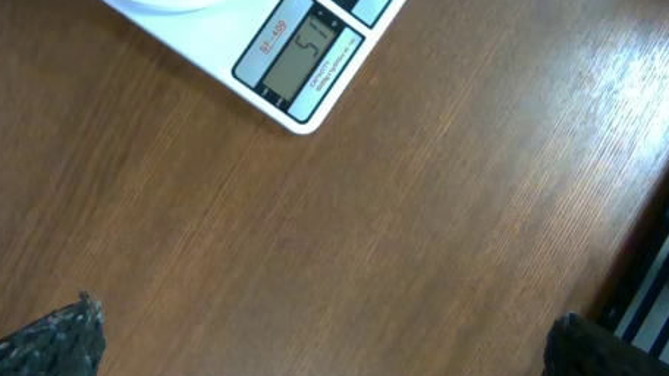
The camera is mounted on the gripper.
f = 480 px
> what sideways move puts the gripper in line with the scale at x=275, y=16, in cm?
left by 3.5
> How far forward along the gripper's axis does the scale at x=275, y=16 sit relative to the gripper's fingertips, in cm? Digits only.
22.8
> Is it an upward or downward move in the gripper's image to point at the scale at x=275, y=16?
up
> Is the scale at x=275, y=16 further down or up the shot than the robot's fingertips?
up
